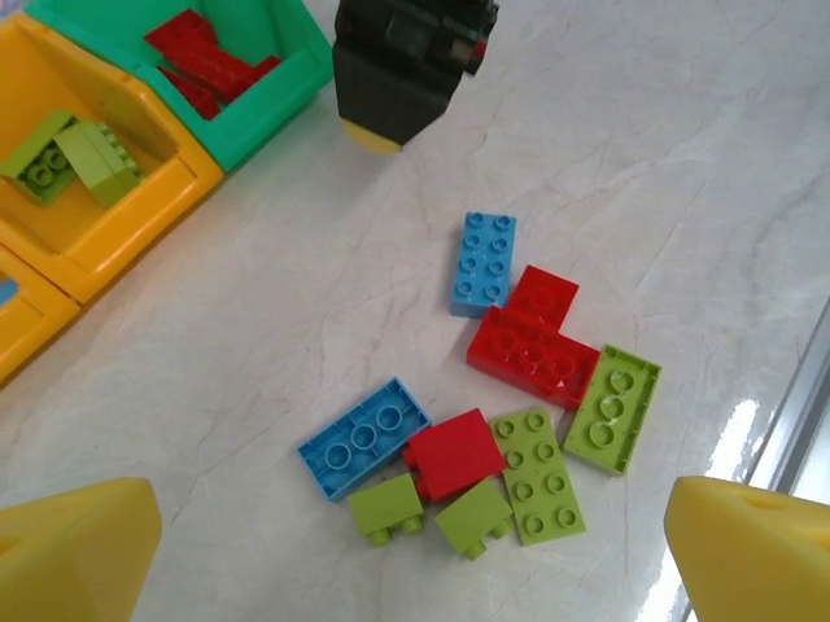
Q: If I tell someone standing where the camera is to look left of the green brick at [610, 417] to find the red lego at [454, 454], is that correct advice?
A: Yes.
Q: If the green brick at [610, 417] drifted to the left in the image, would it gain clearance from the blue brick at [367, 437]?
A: No.
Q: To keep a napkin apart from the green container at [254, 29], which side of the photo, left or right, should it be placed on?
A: Right.
